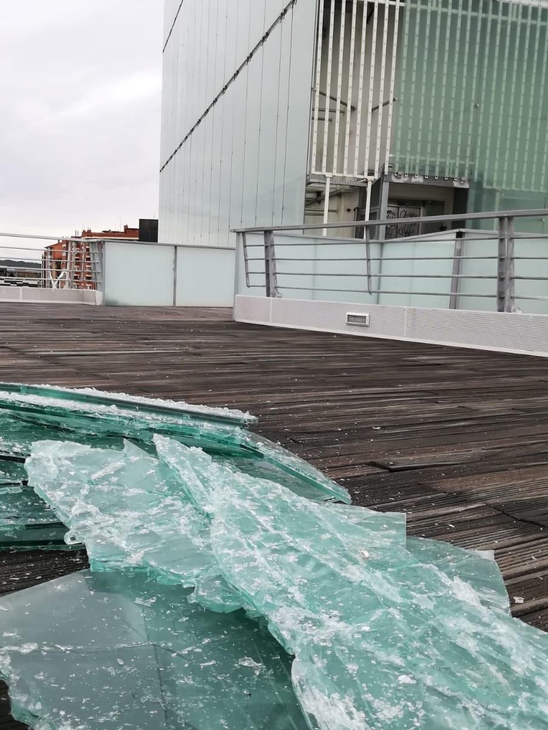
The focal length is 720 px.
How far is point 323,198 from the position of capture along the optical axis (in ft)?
42.5

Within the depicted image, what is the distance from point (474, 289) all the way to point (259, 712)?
23.8 ft

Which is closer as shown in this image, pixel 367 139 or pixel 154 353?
pixel 154 353

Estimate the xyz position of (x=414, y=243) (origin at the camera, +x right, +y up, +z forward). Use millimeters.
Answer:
(1555, 1343, 8088)

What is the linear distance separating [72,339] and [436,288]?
4.52 m

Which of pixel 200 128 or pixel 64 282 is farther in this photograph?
pixel 200 128

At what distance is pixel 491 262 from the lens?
724 centimetres

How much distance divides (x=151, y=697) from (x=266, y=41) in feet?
49.9

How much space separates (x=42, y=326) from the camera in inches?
235

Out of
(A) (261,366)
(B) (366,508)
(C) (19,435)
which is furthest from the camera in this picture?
(A) (261,366)

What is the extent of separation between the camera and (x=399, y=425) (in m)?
2.38

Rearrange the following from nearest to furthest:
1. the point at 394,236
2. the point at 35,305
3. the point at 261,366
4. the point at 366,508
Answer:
the point at 366,508
the point at 261,366
the point at 35,305
the point at 394,236

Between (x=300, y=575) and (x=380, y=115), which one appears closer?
(x=300, y=575)

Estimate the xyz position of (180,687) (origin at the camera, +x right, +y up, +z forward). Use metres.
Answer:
(-0.10, -0.35, 0.77)

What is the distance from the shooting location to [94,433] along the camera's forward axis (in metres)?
1.79

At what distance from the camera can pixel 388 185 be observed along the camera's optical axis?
39.0 ft

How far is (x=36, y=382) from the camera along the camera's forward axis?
9.06 feet

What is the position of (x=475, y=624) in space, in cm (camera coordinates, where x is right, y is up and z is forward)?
(25, -33, 90)

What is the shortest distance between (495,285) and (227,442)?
19.5 ft

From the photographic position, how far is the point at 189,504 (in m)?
1.27

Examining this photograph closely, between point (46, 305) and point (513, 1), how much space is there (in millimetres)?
9051

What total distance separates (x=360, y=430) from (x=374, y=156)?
1045cm

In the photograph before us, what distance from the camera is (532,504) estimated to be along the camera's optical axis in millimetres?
1577
